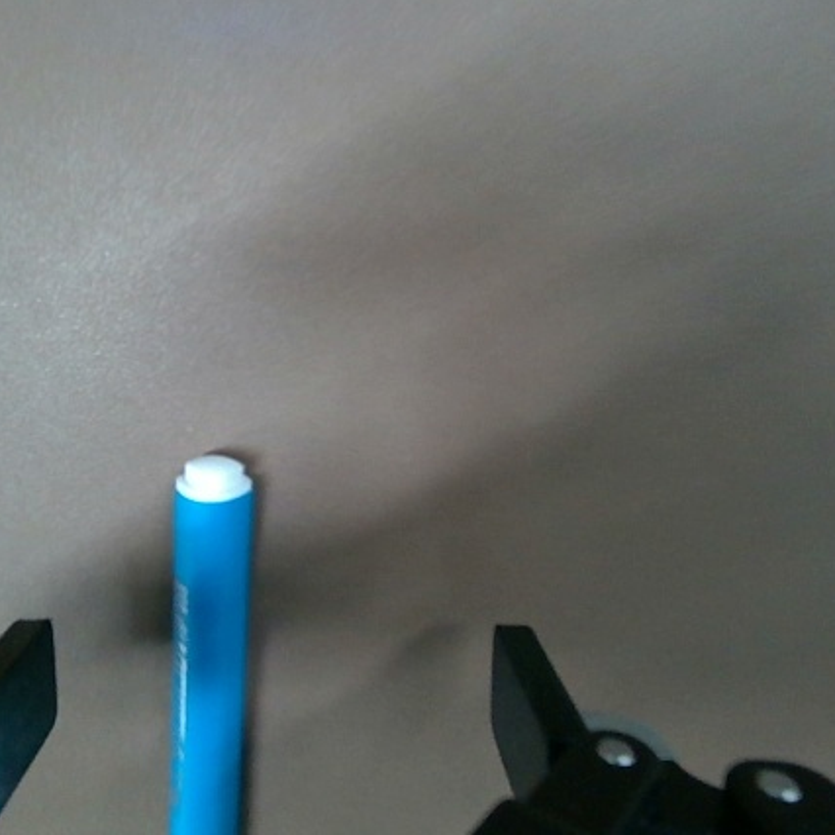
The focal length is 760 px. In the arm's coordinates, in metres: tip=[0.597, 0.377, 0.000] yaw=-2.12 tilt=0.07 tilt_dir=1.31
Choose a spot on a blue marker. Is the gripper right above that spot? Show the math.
Blue marker: pixel (214, 659)
Spot straight below the gripper: (284, 635)
Gap right in the picture ≈ -0.013 m
Gap up in the picture ≈ -0.001 m
Picture right, in the arm's axes = (cos(yaw), sin(yaw)) = (cos(-2.12), sin(-2.12)) = (-0.522, -0.853)
Picture up, in the arm's axes = (-sin(yaw), cos(yaw)) = (0.853, -0.522)
Move = gap right × picture right + gap up × picture up = -0.013 × (-0.522, -0.853) + (-0.001) × (0.853, -0.522) = (0.006, 0.012) m
Target = tip + move = (0.597, 0.377) + (0.006, 0.012) = (0.603, 0.389) m
Length of the move = √(0.006² + 0.012²) = 0.013 m
Lined up (within 0.02 m)? 0.013 < 0.02, so yes
